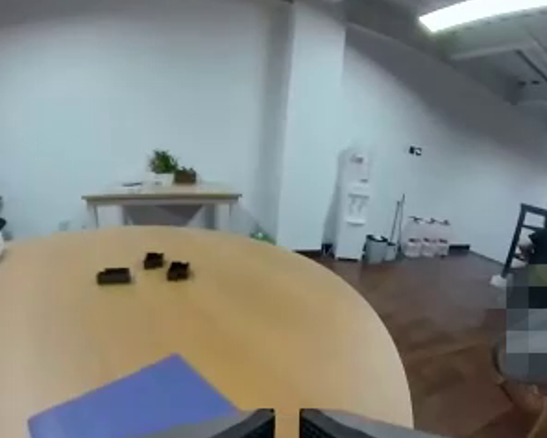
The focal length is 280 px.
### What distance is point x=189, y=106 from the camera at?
Roughly 2.50 m

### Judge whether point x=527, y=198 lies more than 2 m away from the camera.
Yes

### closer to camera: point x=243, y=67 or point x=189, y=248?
Point x=189, y=248

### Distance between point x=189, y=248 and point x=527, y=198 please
Roughly 6.40 m

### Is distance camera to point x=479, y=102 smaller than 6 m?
Yes

